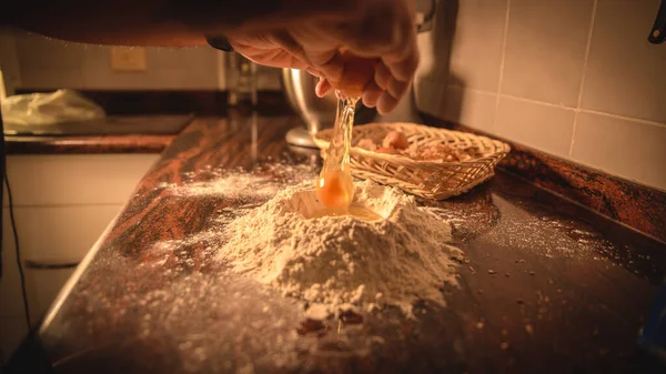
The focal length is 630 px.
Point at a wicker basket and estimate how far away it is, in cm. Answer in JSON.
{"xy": [423, 170], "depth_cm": 97.2}
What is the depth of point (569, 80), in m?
1.02
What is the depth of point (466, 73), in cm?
131.2
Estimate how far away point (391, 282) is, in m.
0.74
